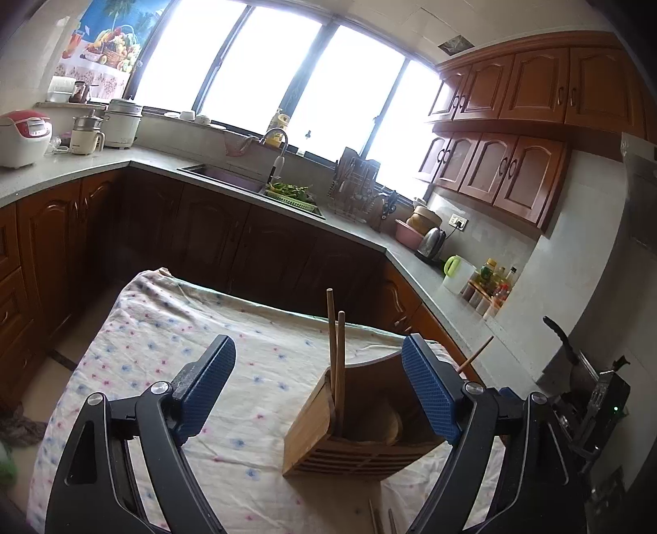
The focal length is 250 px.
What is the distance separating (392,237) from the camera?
173.7 centimetres

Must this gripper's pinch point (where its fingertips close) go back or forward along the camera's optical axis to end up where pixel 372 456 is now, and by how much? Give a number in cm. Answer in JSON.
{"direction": "forward", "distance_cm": 7.2}

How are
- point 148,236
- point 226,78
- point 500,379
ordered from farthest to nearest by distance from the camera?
point 226,78 → point 148,236 → point 500,379

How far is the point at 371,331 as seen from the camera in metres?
0.570

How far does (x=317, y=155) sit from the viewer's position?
169.7cm

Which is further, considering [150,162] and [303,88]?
[303,88]

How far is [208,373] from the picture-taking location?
0.088m

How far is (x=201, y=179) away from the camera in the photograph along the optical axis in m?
1.057

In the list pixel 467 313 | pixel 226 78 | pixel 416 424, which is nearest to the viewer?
pixel 416 424

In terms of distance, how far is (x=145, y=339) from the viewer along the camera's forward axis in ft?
1.005

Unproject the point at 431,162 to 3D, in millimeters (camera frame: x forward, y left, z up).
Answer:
(1566, -826, 767)

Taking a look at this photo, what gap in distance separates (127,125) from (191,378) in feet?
5.590

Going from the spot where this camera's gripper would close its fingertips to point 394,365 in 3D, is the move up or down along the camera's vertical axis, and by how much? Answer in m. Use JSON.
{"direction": "down", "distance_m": 0.061}

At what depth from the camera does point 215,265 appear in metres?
1.257

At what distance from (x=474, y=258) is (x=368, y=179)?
82.1 cm

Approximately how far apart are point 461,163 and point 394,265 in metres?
0.796

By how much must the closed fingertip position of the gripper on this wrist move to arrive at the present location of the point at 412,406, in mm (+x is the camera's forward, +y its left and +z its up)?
(116, -112, -122)

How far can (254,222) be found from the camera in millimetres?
1172

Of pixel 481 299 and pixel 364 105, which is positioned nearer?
pixel 481 299

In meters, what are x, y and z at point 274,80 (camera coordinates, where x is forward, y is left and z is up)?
(1.475, 0.309, 1.395)

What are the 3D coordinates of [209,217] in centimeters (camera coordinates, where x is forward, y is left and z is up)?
(113.4, 51.6, 25.4)

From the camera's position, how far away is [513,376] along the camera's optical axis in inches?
21.61

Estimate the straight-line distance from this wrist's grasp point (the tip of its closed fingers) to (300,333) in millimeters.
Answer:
367

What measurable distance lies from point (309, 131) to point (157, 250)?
4.025 feet

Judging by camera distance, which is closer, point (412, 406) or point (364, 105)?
point (412, 406)

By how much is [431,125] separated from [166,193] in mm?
1776

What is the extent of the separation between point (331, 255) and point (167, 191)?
891 millimetres
